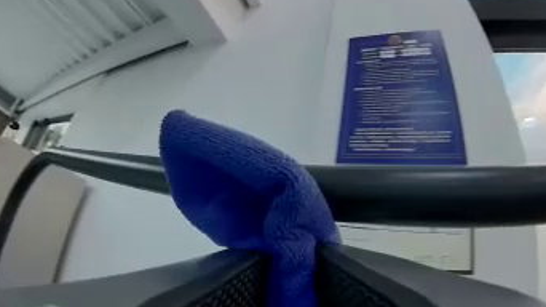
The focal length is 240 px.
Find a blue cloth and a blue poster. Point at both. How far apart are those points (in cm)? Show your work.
Blue cloth: pixel (245, 191), depth ≈ 9.8 cm
Blue poster: pixel (398, 99), depth ≈ 58.1 cm
Offset in the image plane ≈ 29.1 cm
Depth offset = 58.1 − 9.8 = 48.3 cm
Straight-line distance = √(offset in the image plane² + depth offset²) = √(29.1² + 48.3²) = 56.4 cm
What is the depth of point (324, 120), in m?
0.632
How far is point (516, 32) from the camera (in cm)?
89.7
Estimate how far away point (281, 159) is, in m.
0.096
